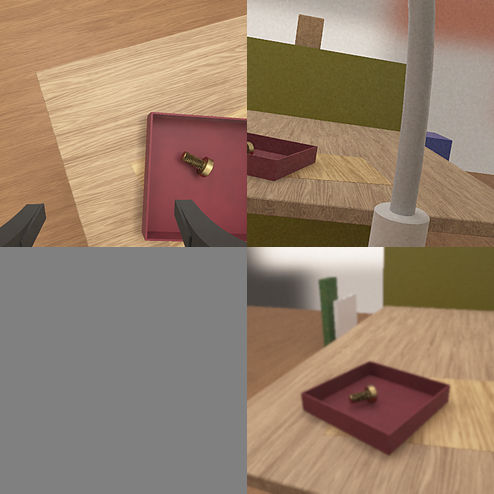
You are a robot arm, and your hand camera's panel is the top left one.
From the wrist camera, does the bolt seen at x=200, y=164 show up left or right of the gripper? Reply in plain English.
Answer: Right.
From the wrist camera, does the tray seen at x=213, y=194 show up left or right of the gripper? Reply in plain English.
Answer: Right.
At what distance from the camera does the tray seen at x=213, y=194 appear? Reply in plain English.
Answer: 447 mm from the camera.
how far ahead along the gripper direction is the bolt seen at x=200, y=164
Reply in plain English.
Answer: Approximately 285 mm.
